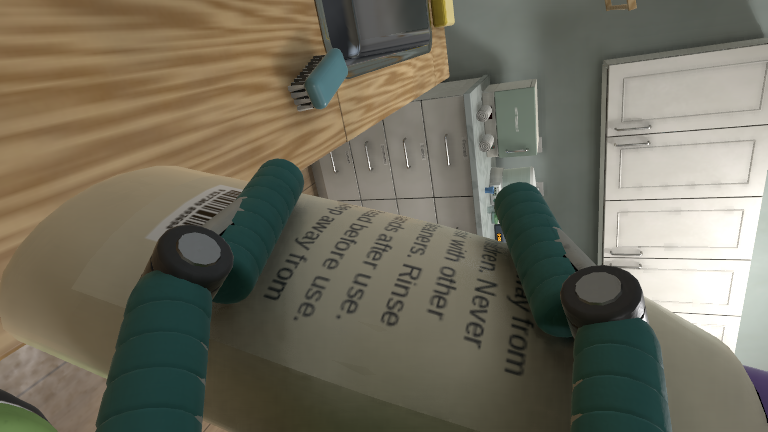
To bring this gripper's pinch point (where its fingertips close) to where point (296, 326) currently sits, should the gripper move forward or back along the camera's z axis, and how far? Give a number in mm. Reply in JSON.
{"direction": "back", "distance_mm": 36}

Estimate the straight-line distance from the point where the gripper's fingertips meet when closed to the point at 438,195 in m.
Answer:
1.810

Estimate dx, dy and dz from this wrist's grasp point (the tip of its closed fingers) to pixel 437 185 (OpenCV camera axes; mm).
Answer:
(239, -152, 1771)

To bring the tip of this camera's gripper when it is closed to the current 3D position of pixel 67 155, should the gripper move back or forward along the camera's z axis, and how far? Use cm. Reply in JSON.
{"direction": "forward", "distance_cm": 11.3}

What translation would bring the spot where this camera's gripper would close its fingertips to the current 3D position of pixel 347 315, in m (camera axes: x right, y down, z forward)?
(-0.011, 0.008, -0.035)

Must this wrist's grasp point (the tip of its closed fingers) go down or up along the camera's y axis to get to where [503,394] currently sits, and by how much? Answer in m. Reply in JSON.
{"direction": "down", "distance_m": 0.021}

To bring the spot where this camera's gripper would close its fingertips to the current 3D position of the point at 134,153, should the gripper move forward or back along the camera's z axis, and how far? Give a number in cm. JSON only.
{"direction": "forward", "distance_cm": 15.2}

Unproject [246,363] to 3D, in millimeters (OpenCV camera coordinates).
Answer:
(-30, 32, 91)

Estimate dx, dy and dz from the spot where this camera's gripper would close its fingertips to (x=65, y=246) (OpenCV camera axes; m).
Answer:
(-0.086, -0.006, -0.019)

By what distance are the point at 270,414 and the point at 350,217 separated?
56 millimetres

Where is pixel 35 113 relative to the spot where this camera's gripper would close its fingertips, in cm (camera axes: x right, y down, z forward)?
(-19.1, -6.9, 9.8)

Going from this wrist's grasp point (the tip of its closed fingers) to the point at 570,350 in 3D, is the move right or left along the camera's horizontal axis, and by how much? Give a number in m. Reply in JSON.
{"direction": "right", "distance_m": 0.037}

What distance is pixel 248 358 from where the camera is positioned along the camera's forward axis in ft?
0.300

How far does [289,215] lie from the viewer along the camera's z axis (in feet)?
0.369

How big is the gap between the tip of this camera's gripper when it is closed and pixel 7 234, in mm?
213

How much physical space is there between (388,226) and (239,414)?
0.196 feet

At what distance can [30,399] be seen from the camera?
3.266 ft

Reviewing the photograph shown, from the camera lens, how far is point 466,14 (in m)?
2.080

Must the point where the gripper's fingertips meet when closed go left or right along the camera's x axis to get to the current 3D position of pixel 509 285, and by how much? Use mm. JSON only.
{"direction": "right", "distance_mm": 28}

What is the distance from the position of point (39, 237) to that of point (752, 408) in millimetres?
175
